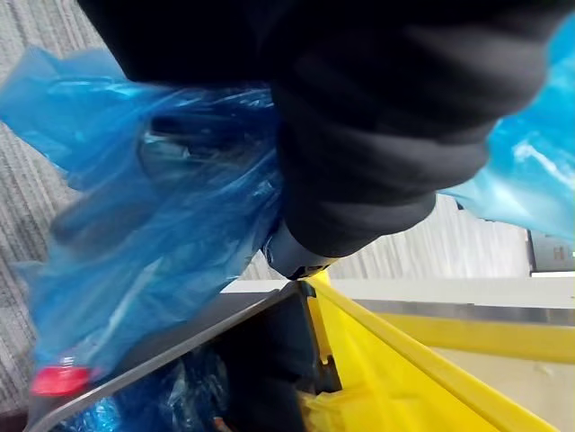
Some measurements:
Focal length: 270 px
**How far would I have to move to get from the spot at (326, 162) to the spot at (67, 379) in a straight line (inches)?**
5.7

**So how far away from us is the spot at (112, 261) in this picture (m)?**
0.125

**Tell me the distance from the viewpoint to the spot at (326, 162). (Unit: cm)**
7.4

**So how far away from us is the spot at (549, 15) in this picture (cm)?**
4.3

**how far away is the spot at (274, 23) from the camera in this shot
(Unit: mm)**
69

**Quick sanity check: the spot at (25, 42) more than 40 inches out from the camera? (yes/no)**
No.

